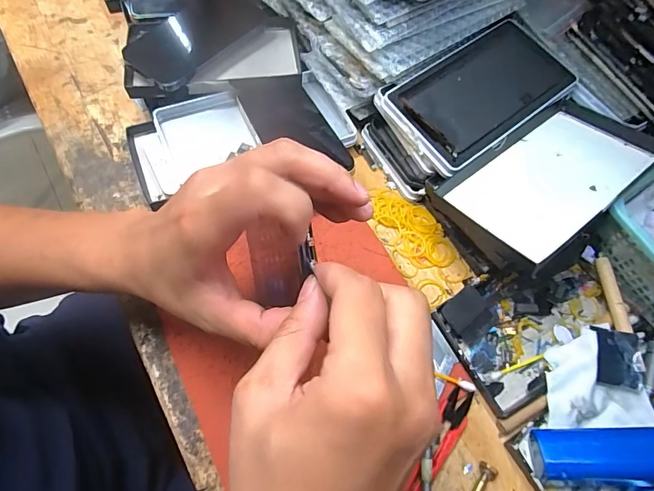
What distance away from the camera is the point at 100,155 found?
0.406 meters

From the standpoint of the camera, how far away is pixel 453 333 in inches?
13.70

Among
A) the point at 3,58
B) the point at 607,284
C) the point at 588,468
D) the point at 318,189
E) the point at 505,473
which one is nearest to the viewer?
the point at 318,189

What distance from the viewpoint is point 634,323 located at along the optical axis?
0.360 m

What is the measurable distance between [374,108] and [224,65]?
164mm

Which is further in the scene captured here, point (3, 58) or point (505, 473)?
point (3, 58)

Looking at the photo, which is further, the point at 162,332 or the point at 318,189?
the point at 162,332

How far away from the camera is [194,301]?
0.227 meters

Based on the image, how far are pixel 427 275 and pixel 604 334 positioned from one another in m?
0.149

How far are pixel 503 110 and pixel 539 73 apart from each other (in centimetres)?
6.1

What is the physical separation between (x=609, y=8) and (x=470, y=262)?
0.265m

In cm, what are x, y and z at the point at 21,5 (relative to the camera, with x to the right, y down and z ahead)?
(-36.2, -28.4, 48.6)

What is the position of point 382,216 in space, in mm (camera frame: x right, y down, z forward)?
(54, -28, 399)

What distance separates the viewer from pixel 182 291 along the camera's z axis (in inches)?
8.97

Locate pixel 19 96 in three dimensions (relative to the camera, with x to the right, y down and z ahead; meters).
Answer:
(-0.560, -0.271, 0.746)

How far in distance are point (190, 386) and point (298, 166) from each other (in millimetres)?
209

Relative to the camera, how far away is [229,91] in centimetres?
42.0

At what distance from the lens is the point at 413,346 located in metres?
0.172

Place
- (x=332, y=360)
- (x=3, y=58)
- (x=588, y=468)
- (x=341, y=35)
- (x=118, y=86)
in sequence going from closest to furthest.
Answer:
1. (x=332, y=360)
2. (x=588, y=468)
3. (x=341, y=35)
4. (x=118, y=86)
5. (x=3, y=58)

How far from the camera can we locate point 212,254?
0.683 feet

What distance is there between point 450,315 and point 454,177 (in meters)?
0.120

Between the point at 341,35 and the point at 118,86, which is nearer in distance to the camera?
the point at 341,35

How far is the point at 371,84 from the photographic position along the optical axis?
15.66 inches
